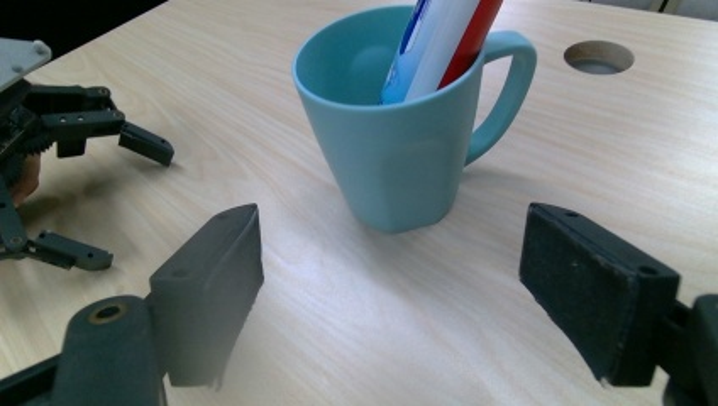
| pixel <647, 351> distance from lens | 0.07 m |
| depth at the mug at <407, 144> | 0.16 m |
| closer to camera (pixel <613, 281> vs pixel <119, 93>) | pixel <613, 281> |
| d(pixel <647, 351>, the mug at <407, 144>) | 0.11 m |
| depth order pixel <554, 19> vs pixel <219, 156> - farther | pixel <554, 19> |
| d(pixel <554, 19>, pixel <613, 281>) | 0.37 m |
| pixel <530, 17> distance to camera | 0.35 m |
